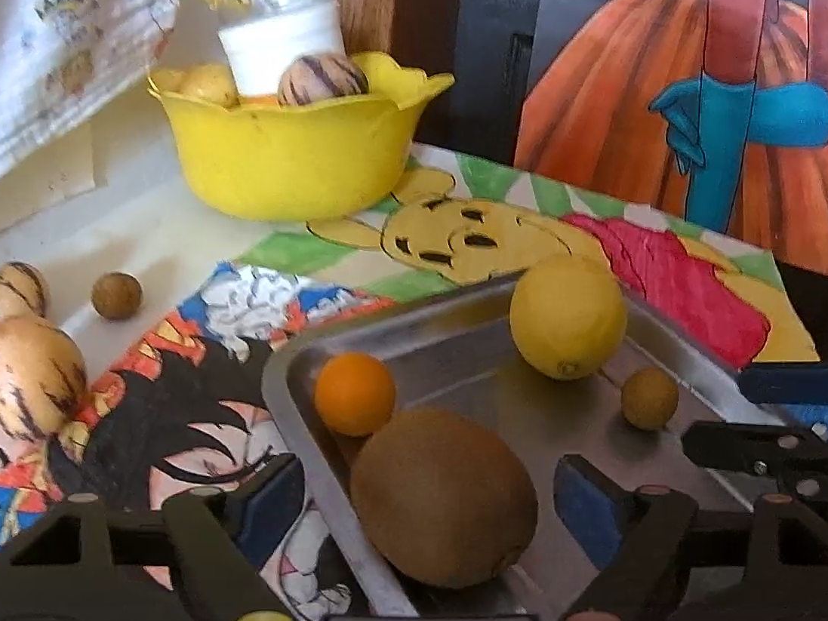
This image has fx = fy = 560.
<question>An arrow in the image starts at the white jar and ends at the kiwi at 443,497. Ignoring vertical movement, which way does it point, left or right?
A: right
B: left</question>
<answer>A</answer>
<question>If the photo were rotated 180 degrees, which side of the striped fruit at 312,78 would the kiwi be on, right or left?
A: right
B: left</question>
<answer>B</answer>
<question>If the camera moved only as far as the kiwi is away, would it still fall short of the white jar?
A: yes
B: no</question>
<answer>A</answer>
<question>Treating the image as a 2D array with row 0 at the bottom, is the kiwi in a lower-numbered row than the striped fruit at 312,78?
A: no
B: yes</question>
<answer>B</answer>
